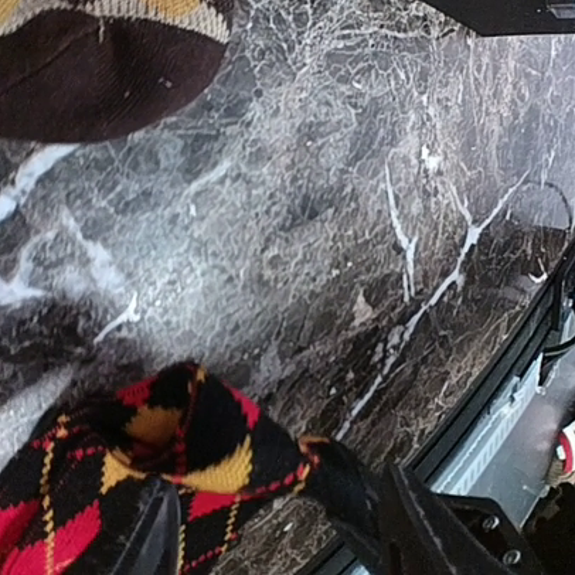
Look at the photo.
Question: quick check: the marble near (334, 234) left or right of the tool tip
Answer: Right

Question: how far do the fingers have to go forward to get to the marble near (334, 234)
I need it in centimetres.
Answer: 10.6cm

Question: In the hand cam, gripper up or down to aim squarely at the sock near (71, 14)?
Answer: Up

